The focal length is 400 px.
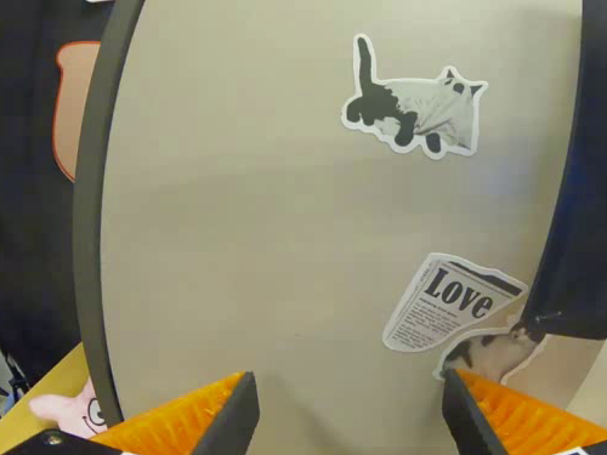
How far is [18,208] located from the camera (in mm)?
675

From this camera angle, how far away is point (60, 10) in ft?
1.847

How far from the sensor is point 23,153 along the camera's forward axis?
0.646m

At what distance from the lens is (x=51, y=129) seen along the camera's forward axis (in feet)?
2.075
